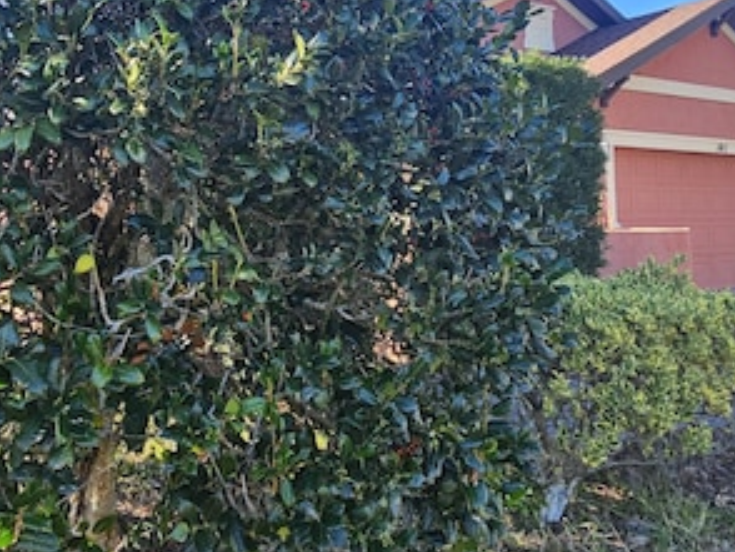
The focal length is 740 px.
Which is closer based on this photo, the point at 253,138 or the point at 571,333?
the point at 253,138

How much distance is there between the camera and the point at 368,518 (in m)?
2.43

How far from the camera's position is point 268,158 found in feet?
6.69

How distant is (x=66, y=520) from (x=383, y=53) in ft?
5.37

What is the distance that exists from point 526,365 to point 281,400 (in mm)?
891

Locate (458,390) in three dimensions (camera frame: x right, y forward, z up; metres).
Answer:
(0.28, 2.55, -0.35)

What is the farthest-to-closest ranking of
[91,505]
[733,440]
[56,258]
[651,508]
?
[733,440]
[651,508]
[91,505]
[56,258]

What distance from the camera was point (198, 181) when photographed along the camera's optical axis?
212 cm

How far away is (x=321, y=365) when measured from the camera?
2.28m

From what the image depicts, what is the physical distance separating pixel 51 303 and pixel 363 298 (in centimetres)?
95

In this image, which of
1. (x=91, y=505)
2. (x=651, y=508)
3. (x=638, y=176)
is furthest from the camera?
(x=638, y=176)

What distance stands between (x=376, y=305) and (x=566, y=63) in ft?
28.5

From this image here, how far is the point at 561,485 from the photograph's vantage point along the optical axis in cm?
433

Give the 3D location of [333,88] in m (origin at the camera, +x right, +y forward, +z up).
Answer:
(-0.11, 2.27, 0.59)

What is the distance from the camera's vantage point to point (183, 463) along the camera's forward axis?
2.13 meters

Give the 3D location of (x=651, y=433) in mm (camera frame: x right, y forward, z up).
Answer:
(1571, 4654, -842)

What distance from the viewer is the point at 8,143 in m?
1.75

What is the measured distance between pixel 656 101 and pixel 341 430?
13.6 metres

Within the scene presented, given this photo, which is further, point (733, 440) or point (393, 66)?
point (733, 440)

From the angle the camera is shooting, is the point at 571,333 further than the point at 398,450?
Yes

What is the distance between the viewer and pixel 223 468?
222 cm

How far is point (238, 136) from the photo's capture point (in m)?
2.13

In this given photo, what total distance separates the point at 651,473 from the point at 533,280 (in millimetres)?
2877
